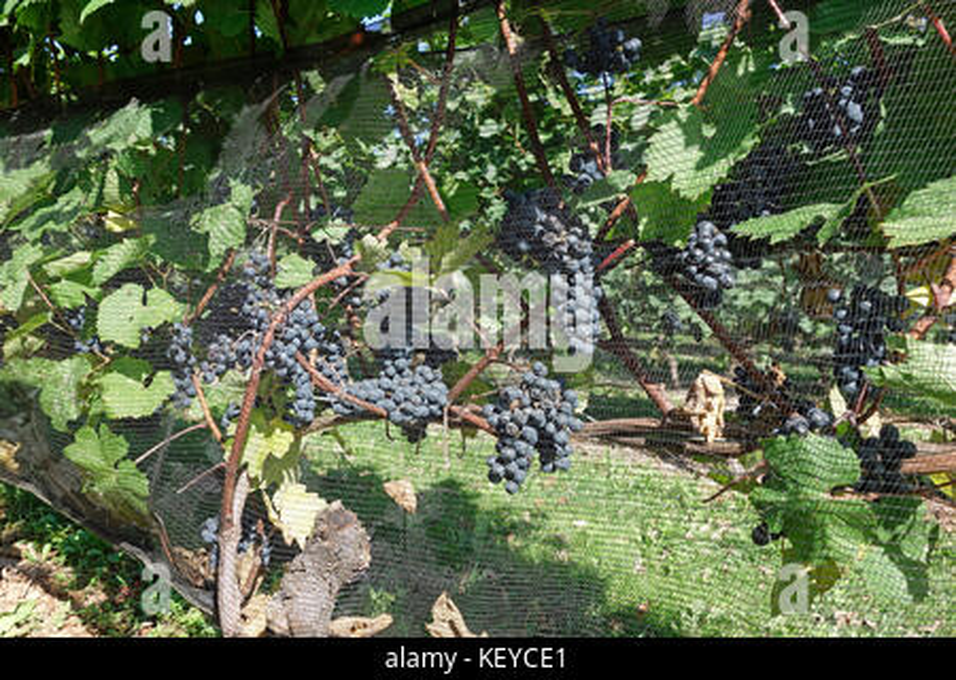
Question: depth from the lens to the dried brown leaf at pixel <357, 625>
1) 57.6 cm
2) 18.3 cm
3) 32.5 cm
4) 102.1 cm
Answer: 4

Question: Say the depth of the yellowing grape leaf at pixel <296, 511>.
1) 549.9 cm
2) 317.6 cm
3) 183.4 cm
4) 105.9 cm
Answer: 4

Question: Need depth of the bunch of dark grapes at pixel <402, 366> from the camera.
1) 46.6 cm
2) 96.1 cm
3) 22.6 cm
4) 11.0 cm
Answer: 2

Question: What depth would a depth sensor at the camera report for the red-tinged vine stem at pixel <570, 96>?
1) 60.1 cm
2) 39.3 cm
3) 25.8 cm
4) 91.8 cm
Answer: 4

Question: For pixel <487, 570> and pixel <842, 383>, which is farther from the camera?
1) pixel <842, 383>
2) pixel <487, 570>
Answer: 2

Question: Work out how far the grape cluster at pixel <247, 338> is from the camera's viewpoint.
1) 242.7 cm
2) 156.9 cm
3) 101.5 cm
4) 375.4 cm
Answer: 3

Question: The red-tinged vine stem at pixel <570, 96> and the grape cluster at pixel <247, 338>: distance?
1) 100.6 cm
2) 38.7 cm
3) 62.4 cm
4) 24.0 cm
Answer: 2

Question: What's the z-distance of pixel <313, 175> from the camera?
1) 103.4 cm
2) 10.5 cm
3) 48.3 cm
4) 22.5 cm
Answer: 1

